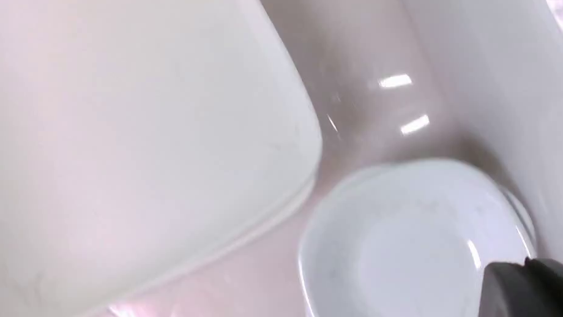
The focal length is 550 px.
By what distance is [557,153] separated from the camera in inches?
9.57

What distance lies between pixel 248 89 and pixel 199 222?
0.279ft

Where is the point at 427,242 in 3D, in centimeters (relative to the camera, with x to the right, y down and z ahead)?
(8.4, 4.8, 31.2)

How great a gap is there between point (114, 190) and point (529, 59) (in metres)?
0.24

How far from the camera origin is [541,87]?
0.763 feet

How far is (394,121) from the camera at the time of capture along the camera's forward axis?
0.35 m

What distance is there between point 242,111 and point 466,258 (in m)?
0.16

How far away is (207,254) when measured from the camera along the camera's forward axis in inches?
12.75

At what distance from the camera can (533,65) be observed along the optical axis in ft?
0.76

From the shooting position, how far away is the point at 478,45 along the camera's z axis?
275 mm

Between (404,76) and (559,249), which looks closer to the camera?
(559,249)

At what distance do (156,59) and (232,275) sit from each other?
5.64 inches

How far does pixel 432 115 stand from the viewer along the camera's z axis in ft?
1.15

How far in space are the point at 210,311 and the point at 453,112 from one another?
20.1cm

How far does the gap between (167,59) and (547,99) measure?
220mm

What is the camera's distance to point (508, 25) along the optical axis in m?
0.24

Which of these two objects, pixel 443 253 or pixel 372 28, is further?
pixel 372 28

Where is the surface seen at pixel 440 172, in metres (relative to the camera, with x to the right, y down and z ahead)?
(0.086, 0.008, 0.292)

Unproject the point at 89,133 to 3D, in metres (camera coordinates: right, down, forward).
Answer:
(-0.118, -0.015, 0.350)

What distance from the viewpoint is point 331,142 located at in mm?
357
